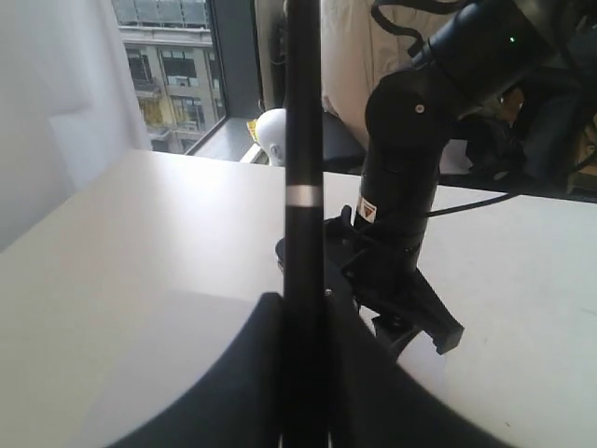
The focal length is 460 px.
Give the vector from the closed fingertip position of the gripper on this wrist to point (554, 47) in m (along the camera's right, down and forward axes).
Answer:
(0.145, -0.121, 0.145)

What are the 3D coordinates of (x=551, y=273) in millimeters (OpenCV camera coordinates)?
(279, 76, 509)

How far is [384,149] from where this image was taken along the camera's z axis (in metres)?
0.321

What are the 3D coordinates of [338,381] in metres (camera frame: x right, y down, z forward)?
(0.007, 0.033, 0.085)

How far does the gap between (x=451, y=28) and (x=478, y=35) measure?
0.022 metres

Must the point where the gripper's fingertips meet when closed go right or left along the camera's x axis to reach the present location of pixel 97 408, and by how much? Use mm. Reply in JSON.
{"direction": "left", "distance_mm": 179}

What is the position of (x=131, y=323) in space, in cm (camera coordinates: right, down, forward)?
(-17.7, 12.8, 49.3)

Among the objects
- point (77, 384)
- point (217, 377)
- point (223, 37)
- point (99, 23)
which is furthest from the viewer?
point (223, 37)

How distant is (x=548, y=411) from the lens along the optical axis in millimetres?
373

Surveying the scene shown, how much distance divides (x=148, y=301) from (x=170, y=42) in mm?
2338

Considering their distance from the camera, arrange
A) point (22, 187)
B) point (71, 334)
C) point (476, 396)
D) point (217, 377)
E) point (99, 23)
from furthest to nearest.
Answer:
point (99, 23), point (22, 187), point (71, 334), point (476, 396), point (217, 377)

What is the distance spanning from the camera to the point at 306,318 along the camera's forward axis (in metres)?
0.104

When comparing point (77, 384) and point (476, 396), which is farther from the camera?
point (77, 384)

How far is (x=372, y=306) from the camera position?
36.7 centimetres

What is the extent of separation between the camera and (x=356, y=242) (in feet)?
1.174

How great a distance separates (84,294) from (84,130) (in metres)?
0.401

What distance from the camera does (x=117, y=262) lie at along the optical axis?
0.585 meters

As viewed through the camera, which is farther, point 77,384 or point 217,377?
point 77,384

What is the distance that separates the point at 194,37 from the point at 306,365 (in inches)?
104.27

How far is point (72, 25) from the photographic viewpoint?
767mm

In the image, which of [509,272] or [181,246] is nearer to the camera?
[509,272]

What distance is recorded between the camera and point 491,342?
1.439 feet

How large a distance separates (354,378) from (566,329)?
45.0 cm

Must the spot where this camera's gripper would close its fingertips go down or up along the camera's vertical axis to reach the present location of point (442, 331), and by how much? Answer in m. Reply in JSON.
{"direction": "down", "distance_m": 0.065}

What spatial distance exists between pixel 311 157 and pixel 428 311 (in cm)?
28.9

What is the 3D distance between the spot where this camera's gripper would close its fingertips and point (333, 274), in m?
0.210

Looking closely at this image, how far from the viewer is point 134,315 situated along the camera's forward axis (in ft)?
1.652
